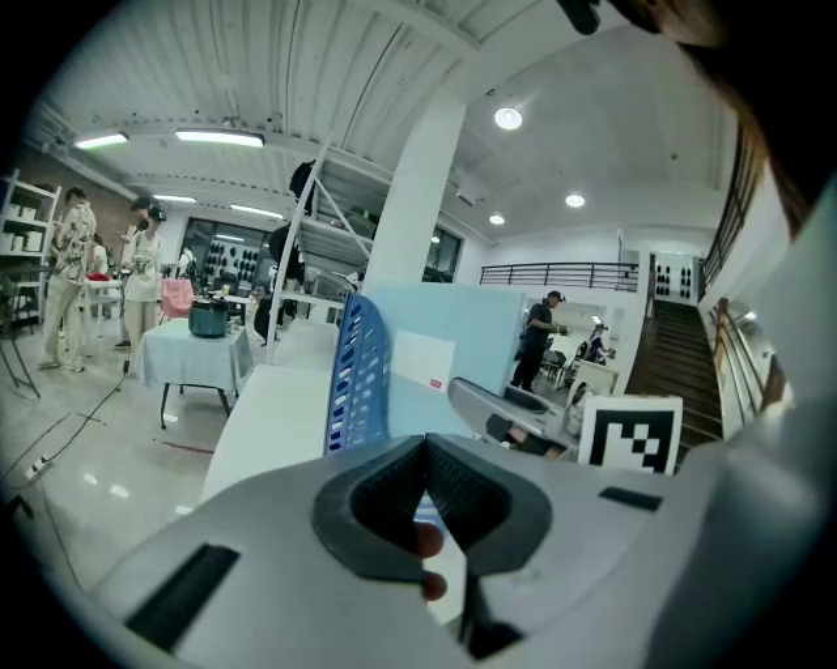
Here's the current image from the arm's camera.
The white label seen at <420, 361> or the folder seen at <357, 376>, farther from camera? the folder
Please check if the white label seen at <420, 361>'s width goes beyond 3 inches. nope
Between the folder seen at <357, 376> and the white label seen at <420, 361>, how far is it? 10.7 centimetres
